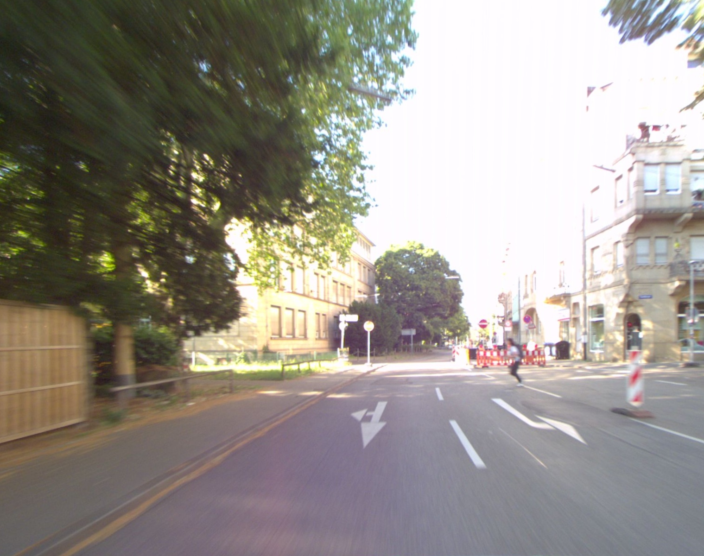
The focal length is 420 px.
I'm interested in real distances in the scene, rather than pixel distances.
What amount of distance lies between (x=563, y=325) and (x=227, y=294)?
29.2 metres

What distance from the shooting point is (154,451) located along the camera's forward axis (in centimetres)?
630

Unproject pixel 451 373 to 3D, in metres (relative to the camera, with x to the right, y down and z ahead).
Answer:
(5.58, 5.26, 22.36)

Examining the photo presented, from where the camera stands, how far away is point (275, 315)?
34.8 meters

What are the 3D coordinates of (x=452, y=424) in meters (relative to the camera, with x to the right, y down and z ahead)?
(2.16, 3.09, 8.46)

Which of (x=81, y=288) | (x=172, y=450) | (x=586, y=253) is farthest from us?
(x=586, y=253)

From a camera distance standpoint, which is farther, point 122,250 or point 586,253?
point 586,253

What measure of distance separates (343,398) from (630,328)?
24.4 metres

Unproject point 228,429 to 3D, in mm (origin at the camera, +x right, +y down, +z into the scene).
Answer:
(-2293, 2857, 7883)

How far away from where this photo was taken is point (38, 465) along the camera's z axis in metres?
5.61

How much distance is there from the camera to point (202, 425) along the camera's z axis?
8279 mm

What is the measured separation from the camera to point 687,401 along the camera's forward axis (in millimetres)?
10136

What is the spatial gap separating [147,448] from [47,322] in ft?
7.33

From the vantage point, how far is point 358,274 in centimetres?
5747

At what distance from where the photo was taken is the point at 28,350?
604cm

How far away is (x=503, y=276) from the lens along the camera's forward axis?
206 ft

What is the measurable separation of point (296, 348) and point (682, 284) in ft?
93.4

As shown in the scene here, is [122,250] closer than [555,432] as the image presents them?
No

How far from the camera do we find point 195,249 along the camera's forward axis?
31.1 feet

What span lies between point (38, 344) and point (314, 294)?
3605cm

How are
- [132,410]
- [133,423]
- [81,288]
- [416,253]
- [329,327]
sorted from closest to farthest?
[81,288], [133,423], [132,410], [329,327], [416,253]

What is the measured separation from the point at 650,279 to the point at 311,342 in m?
28.1

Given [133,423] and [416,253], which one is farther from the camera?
[416,253]
